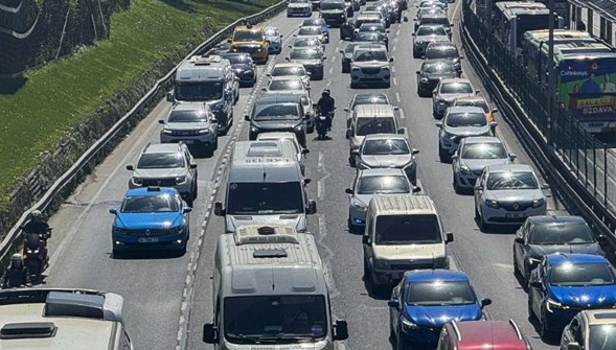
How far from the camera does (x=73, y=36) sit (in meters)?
77.2

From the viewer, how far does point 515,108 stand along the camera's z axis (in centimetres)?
6382

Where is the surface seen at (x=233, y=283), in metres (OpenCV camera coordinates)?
(-1.18, 1.73, 27.75)

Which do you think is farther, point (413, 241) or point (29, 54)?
point (29, 54)

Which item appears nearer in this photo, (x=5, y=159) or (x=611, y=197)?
(x=611, y=197)

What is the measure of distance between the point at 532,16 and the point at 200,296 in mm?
42109

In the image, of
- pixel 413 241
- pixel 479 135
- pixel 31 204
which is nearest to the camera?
pixel 413 241

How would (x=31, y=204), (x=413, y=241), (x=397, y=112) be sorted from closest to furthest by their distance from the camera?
(x=413, y=241) < (x=31, y=204) < (x=397, y=112)

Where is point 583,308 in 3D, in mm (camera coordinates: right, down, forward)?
(5218, 2538, 32806)

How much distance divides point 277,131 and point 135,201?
15.2 metres

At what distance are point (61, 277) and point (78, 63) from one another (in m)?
37.0

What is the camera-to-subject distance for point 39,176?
47.8m

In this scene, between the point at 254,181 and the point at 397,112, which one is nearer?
the point at 254,181

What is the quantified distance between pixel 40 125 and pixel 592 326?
33.0 metres

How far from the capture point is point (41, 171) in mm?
48320

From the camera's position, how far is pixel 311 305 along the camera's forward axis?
27.6 meters

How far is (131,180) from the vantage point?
46.3 m

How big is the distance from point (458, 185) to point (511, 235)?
5.84 metres

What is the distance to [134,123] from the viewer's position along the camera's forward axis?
207 ft

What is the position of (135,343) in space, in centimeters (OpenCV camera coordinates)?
(-323, 316, 3271)

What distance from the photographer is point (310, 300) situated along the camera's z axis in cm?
2764

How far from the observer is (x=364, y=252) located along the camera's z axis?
3870cm

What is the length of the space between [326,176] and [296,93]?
11289 mm
